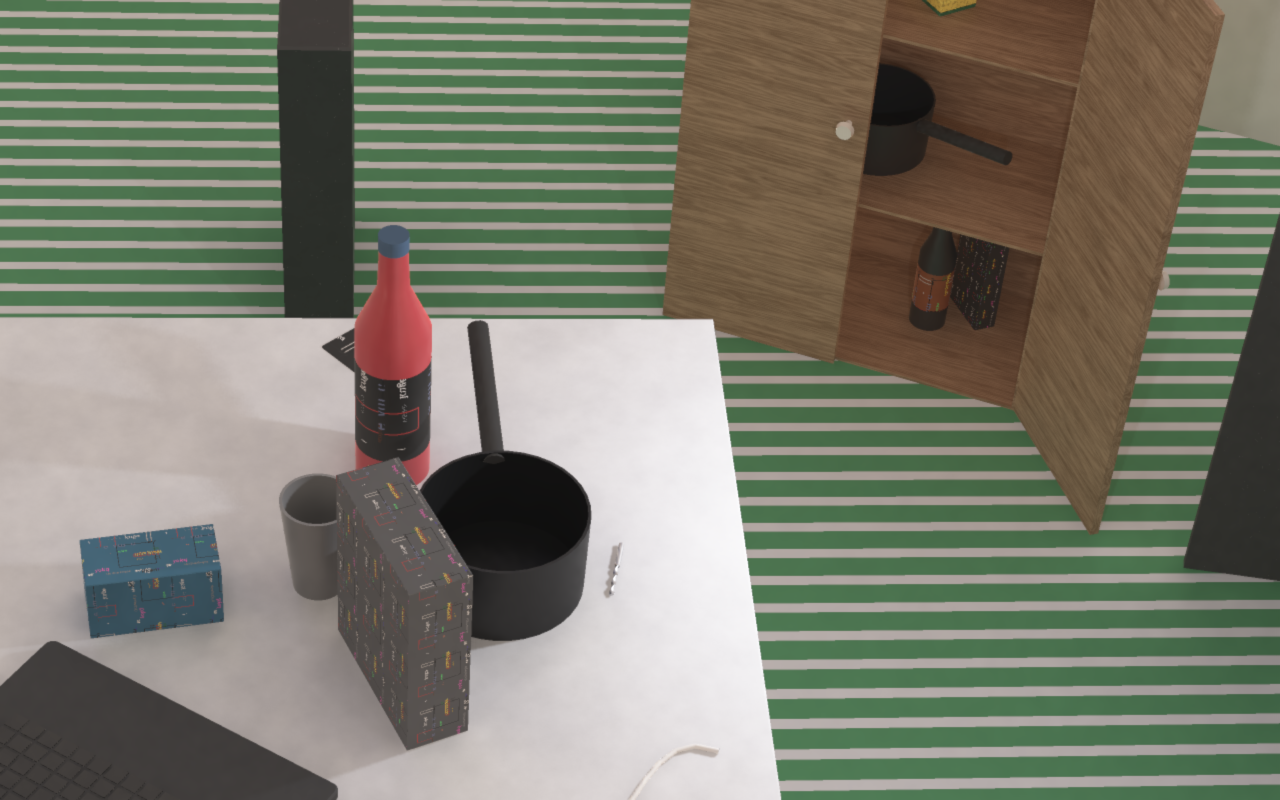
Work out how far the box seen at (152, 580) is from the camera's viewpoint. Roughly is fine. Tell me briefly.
8 feet, roughly.

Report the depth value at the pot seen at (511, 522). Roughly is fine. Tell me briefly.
Roughly 9 feet.

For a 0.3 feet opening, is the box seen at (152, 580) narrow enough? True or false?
false

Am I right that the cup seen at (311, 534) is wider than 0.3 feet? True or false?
false

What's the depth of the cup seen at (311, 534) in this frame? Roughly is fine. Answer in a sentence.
I'd estimate 8 feet.

